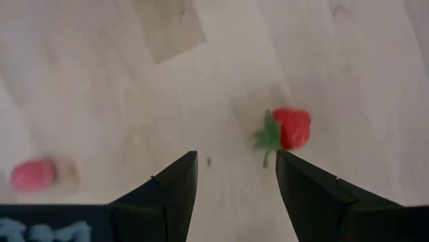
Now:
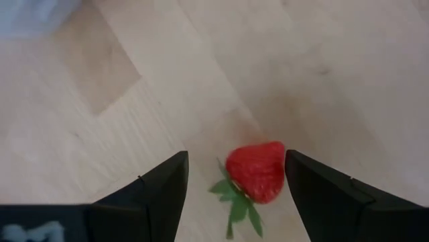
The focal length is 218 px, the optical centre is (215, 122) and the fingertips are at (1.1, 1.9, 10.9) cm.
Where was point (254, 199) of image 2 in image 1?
[287, 145]
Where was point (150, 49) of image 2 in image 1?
[219, 20]
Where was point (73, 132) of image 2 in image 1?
[130, 72]
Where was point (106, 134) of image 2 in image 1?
[163, 80]
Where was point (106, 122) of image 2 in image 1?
[165, 70]
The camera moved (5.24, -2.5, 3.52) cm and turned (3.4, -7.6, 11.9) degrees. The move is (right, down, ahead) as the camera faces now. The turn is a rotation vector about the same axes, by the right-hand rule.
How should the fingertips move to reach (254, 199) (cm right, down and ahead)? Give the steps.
Same point in image 1: (287, 145)
Lens distortion: small
With the camera's turn undone = (287, 145) rotated by (-3.4, 7.6, -11.9) degrees = (326, 140)
Parallax in x = 326 - 254 = 72 px
Pixels from centre = 326 - 215 = 111 px
Depth = (focal length * move right - pixels from centre * move ahead) / parallax = (218 * 5.24 - 111 * 3.52) / 72 = (1142.32 - 390.72) / 72 = 751.6 / 72 = 10.4 cm
Right of the camera = (x - centre x) * depth / focal length = (254 - 215) * 10.4 / 218 = 1.9 cm
Down from the camera = (y - centre y) * depth / focal length = (199 - 122) * 10.4 / 218 = 3.7 cm
From the fingertips = (right, down, depth) - fingertips = (1.9, 3.7, 10.4) - (1.1, 1.9, 10.9) = (0.8, 1.8, -0.5) cm
Is that point where the fingertips would close? maybe
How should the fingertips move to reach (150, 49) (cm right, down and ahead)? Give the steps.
Same point in image 1: (219, 20)
Lens distortion: small
With the camera's turn undone = (219, 20) rotated by (-3.4, 7.6, -11.9) degrees = (228, 33)
Parallax in x = 228 - 150 = 78 px
Pixels from centre = 228 - 215 = 13 px
Depth = (focal length * move right - pixels from centre * move ahead) / parallax = (218 * 5.24 - 13 * 3.52) / 78 = (1142.32 - 45.76) / 78 = 1096.56 / 78 = 14.1 cm
Right of the camera = (x - centre x) * depth / focal length = (150 - 215) * 14.1 / 218 = -4.2 cm
Down from the camera = (y - centre y) * depth / focal length = (49 - 122) * 14.1 / 218 = -4.7 cm
From the fingertips = (right, down, depth) - fingertips = (-4.2, -4.7, 14.1) - (1.1, 1.9, 10.9) = (-5.3, -6.6, 3.2) cm
Is that point where the fingertips would close? no
